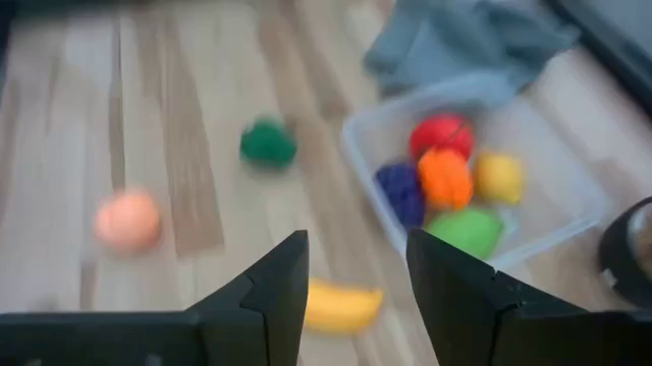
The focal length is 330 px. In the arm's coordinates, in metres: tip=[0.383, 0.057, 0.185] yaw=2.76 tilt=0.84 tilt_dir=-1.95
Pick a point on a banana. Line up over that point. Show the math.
Banana: pixel (342, 308)
Spot straight below the gripper: (340, 308)
Error right in the picture ≈ 0.002 m
Error up in the picture ≈ 0.000 m
Picture right, in the arm's axes = (cos(yaw), sin(yaw)) = (cos(2.76), sin(2.76)) = (-0.928, 0.372)
Picture up, in the arm's axes = (-sin(yaw), cos(yaw)) = (-0.372, -0.928)
Move = error right · picture right + error up · picture up = 0.002 · (-0.928, 0.372) + 0.000 · (-0.372, -0.928) = (-0.002, 0.001) m
New position = tip + move = (0.383, 0.057) + (-0.002, 0.001) = (0.381, 0.058) m
Distance to move = √((-0.002)² + 0.001²) = 0.002 m
Lined up already (within 0.02 m)? 0.002 < 0.02, so yes
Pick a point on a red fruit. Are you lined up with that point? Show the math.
Red fruit: pixel (444, 132)
Spot straight below the gripper: (340, 308)
Error right in the picture ≈ 0.098 m
Error up in the picture ≈ 0.153 m
Picture right, in the arm's axes = (cos(yaw), sin(yaw)) = (cos(2.76), sin(2.76)) = (-0.928, 0.372)
Picture up, in the arm's axes = (-sin(yaw), cos(yaw)) = (-0.372, -0.928)
Move = error right · picture right + error up · picture up = 0.098 · (-0.928, 0.372) + 0.153 · (-0.372, -0.928) = (-0.148, -0.106) m
New position = tip + move = (0.383, 0.057) + (-0.148, -0.106) = (0.235, -0.049) m
Distance to move = √((-0.148)² + (-0.106)²) = 0.182 m
Lined up (within 0.02 m)? 0.182 ≥ 0.02, so no
